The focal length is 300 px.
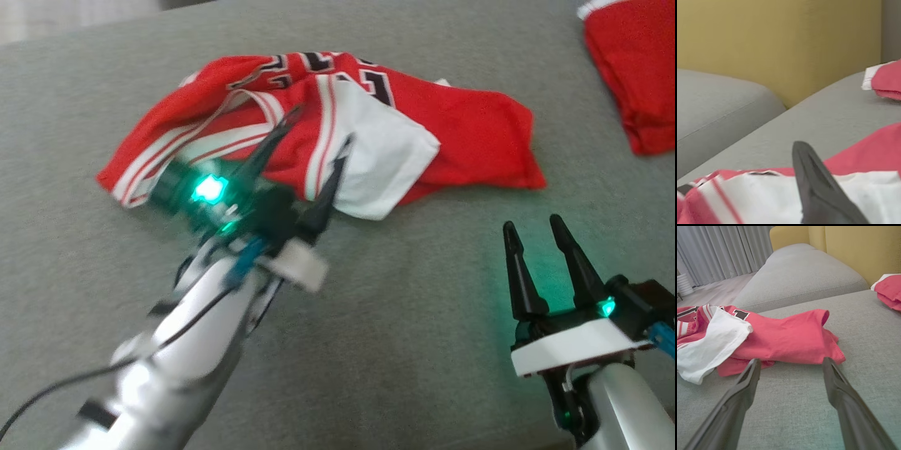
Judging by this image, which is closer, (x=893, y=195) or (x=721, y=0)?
(x=893, y=195)

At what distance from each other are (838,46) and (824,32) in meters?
0.056

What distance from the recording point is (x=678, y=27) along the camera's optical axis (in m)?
0.958

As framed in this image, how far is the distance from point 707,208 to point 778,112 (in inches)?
19.88

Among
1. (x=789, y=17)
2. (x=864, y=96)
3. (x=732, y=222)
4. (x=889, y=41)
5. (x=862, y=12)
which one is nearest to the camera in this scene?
(x=732, y=222)

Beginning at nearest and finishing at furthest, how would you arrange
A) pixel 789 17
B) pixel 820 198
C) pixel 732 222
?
pixel 820 198, pixel 732 222, pixel 789 17

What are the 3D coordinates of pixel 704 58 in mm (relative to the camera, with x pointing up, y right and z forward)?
(171, -267, 913)

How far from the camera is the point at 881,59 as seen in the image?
877 millimetres

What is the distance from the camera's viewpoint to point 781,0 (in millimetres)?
646

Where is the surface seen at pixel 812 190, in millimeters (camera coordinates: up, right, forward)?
(-22, 7, 86)

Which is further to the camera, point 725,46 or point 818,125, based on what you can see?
point 725,46

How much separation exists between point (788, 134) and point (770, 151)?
4.8cm

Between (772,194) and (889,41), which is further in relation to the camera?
(889,41)

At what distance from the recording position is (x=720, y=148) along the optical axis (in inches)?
21.54

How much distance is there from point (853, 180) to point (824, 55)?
0.510 metres

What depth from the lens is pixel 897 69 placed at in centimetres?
43.2

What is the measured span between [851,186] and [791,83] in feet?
1.744

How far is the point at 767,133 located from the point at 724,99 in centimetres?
23.2

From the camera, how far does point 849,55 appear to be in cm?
73.7

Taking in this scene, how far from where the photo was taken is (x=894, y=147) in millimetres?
272

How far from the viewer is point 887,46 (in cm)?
86.1

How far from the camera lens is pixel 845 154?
0.895 ft
